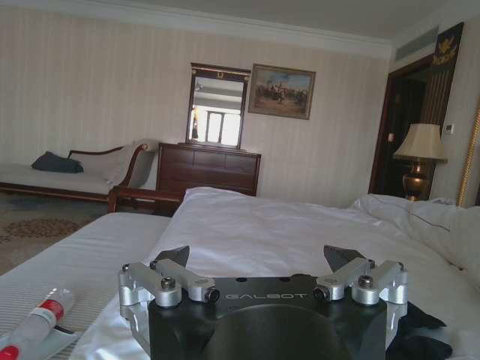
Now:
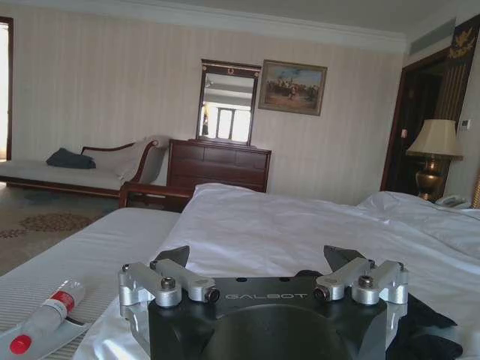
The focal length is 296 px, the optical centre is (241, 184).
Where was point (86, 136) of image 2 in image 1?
[73, 140]
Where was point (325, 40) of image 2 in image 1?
[313, 46]
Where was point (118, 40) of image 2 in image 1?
[107, 43]
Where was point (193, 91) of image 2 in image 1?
[183, 94]
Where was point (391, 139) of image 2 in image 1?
[379, 143]
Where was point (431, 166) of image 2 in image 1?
[417, 170]
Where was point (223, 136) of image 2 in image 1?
[213, 139]
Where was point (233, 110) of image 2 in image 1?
[223, 114]
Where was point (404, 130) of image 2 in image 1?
[391, 134]
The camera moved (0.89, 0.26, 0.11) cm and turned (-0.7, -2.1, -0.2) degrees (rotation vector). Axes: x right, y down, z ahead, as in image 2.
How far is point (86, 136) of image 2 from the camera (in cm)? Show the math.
Same point in image 1: (73, 140)
Lens distortion: small
Without the rotation = (73, 140) rotated by (0.7, 2.1, 0.2) degrees = (87, 137)
Disparity in x = 87 - 86 = 1 px, too small to triangulate
Depth by eye ≈ 369.7 cm
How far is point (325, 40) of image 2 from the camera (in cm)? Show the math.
Same point in image 1: (313, 46)
Lens distortion: small
Without the rotation = (313, 46) rotated by (0.7, 2.1, 0.2) degrees = (326, 40)
Disparity in x = 326 - 325 = 1 px, too small to triangulate
Depth by eye ≈ 361.1 cm
